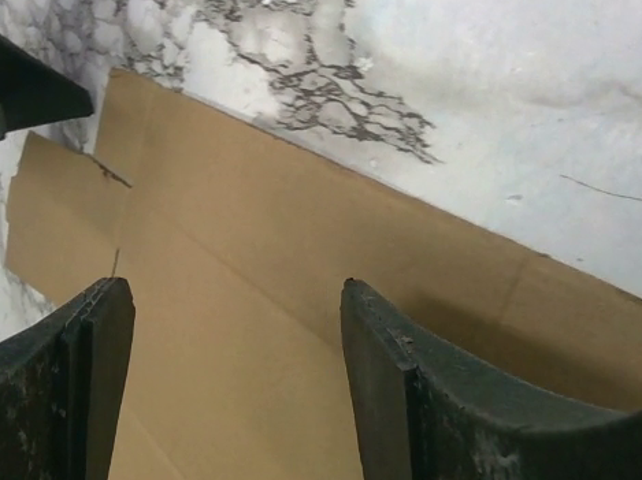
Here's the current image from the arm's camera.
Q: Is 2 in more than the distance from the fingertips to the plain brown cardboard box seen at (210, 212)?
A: no
